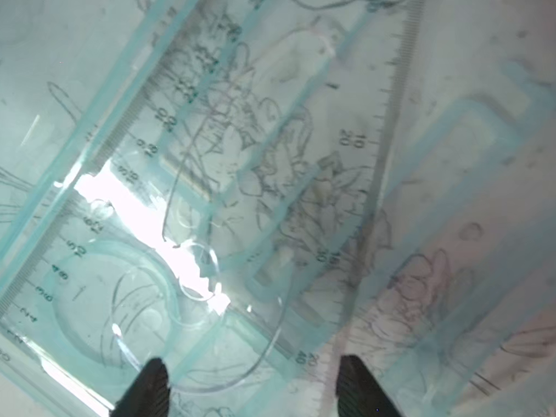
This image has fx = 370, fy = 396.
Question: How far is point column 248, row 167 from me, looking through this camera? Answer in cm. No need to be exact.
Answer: Roughly 12cm

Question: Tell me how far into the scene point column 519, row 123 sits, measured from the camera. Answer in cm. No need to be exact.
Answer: Roughly 11cm

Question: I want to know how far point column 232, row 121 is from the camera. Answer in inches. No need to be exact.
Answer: Roughly 4in

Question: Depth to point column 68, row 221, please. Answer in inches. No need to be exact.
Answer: Roughly 5in

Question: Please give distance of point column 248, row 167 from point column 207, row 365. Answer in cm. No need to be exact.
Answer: Roughly 7cm

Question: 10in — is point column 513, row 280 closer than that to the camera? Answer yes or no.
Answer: Yes

